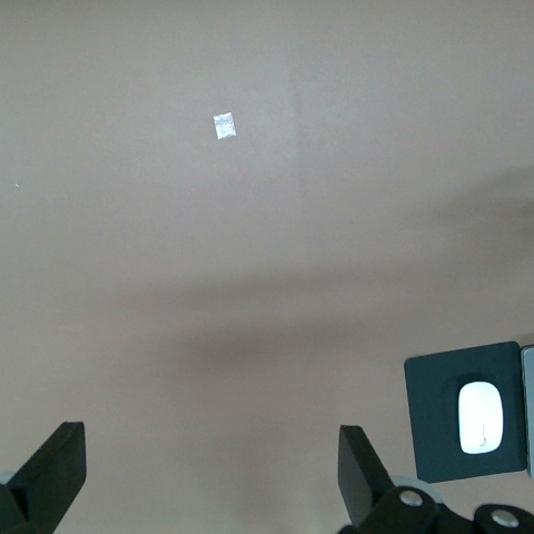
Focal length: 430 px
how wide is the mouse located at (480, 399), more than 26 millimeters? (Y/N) Y
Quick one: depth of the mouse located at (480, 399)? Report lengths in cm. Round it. Looks like 61 centimeters.
